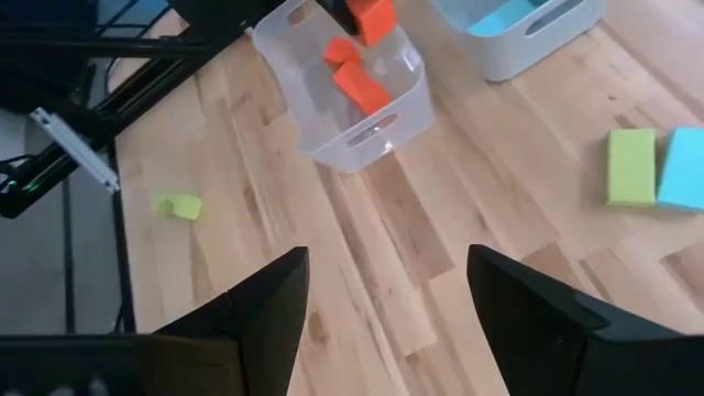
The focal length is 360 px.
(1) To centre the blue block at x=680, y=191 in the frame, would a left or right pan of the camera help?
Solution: right
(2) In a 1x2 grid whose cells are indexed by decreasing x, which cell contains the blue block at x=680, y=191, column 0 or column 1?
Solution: column 0
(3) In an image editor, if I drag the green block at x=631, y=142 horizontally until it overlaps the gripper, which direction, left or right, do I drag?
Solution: left
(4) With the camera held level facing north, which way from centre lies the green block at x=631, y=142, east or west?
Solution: east
